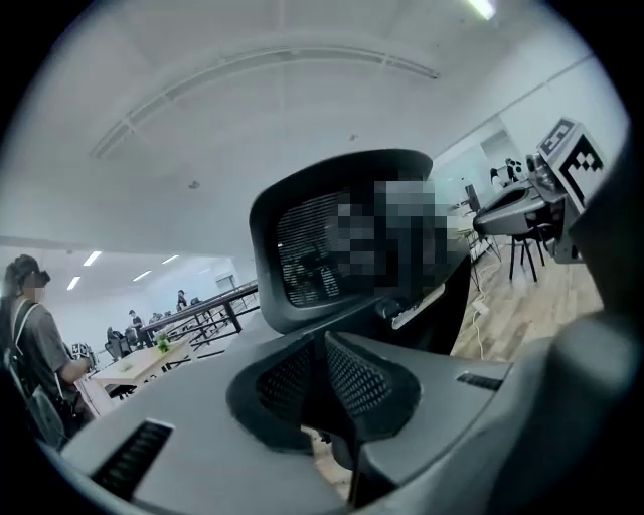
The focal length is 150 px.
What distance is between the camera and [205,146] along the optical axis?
169.9 cm

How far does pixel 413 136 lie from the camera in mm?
2492

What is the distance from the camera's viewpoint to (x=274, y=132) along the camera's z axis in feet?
7.178

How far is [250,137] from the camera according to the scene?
204.9 centimetres

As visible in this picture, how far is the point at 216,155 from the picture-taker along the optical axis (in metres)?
1.956

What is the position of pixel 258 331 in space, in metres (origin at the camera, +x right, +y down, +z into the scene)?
(-0.442, 0.515, 0.942)

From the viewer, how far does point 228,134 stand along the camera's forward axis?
1.784m

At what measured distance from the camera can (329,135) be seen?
2552 millimetres

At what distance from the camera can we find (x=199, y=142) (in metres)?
1.584

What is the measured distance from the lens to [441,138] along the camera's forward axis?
6.723 feet
